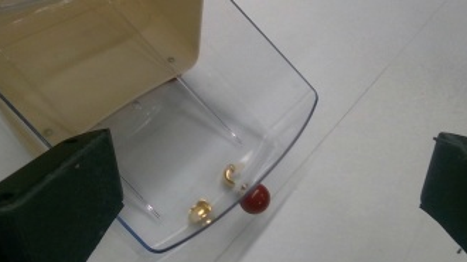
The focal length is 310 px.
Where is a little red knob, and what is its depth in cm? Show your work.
Position in the image: (255, 198)
Edges: (247, 211), (268, 190)
Span in pixels = √((268 − 247)² + (211 − 190)²) = 30 px
Physical span ≈ 1.6 cm
Distance from the camera = focal length × physical span / span in pixels = 310 × 1.6 / 30 = 16.5 cm
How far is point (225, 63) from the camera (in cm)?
25.3
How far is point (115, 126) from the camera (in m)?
0.204
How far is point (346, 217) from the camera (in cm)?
20.6
